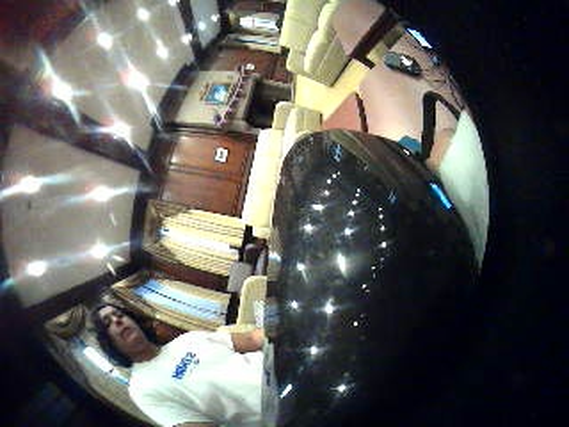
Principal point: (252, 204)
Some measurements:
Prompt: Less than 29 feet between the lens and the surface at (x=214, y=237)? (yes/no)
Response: yes

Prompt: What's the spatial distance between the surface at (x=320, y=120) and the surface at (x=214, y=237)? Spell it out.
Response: eleven feet

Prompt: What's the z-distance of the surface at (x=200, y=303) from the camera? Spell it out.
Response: ten feet

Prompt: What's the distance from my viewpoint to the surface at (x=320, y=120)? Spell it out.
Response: five feet

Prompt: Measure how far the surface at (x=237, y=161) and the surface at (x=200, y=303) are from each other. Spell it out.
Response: thirteen feet

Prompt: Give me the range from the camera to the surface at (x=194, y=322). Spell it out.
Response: seven feet

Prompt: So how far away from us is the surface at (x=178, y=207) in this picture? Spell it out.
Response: twelve feet

